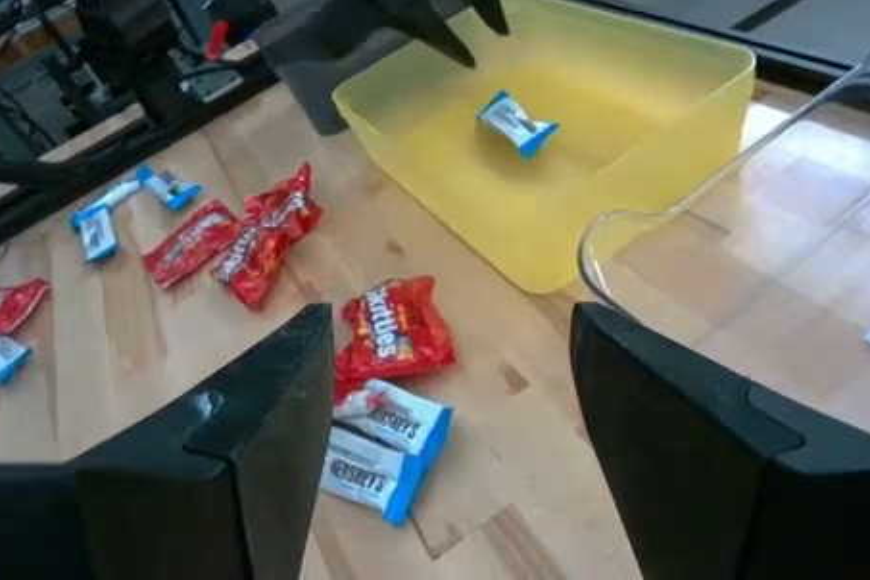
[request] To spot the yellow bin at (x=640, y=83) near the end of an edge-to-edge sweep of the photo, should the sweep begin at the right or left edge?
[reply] left
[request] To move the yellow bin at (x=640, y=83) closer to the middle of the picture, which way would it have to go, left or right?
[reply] left
